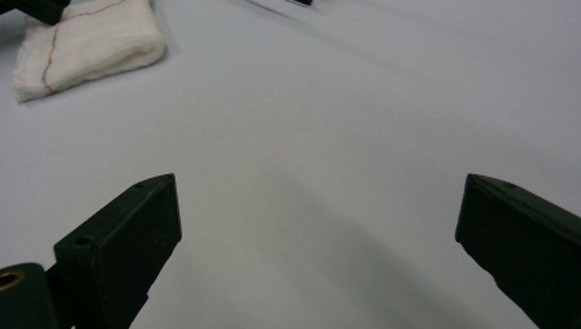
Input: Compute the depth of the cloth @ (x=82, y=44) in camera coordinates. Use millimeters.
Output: Approx. 271 mm
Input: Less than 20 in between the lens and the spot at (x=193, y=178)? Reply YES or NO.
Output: YES
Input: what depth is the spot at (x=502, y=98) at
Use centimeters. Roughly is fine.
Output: Approx. 18 cm
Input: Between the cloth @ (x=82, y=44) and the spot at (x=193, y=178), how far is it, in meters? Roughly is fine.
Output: Approx. 0.20 m
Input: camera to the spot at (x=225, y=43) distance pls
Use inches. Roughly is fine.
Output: Approx. 10 in
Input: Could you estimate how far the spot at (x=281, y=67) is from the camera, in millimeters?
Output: Approx. 234 mm
